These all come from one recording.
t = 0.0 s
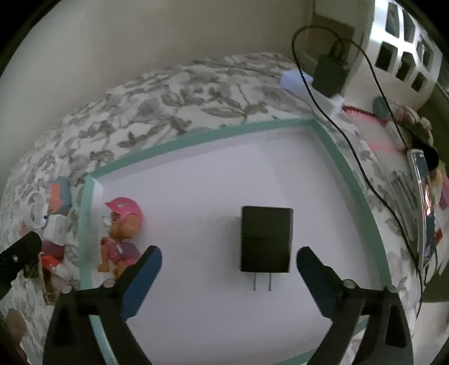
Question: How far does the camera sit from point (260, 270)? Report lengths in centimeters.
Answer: 11.9 cm from the camera.

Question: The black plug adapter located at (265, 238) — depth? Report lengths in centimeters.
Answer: It's 12.5 cm away.

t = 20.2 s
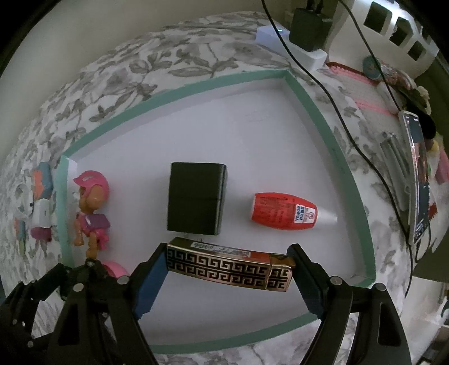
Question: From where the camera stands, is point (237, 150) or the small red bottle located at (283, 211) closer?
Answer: Going with the small red bottle located at (283, 211).

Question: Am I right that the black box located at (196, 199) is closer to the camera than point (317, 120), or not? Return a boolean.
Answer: true

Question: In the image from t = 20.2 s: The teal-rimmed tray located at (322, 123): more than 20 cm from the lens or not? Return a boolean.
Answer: false

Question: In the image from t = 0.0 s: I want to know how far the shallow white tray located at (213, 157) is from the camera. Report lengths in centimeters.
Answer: I'd say 19.2 cm.

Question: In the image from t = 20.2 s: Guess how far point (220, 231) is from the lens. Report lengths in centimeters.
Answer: Around 14.2 cm.

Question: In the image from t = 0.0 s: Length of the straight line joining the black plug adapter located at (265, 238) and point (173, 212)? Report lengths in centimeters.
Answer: That's roughly 9.4 cm.

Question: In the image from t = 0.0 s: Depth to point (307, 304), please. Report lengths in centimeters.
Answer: It's about 12.4 cm away.

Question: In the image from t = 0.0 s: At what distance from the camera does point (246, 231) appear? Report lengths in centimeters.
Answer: Looks like 12.8 cm.

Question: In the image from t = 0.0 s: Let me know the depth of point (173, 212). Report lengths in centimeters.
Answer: Maybe 16.8 cm.

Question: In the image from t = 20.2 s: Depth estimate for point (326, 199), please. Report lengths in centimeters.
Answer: It's roughly 14.4 cm from the lens.

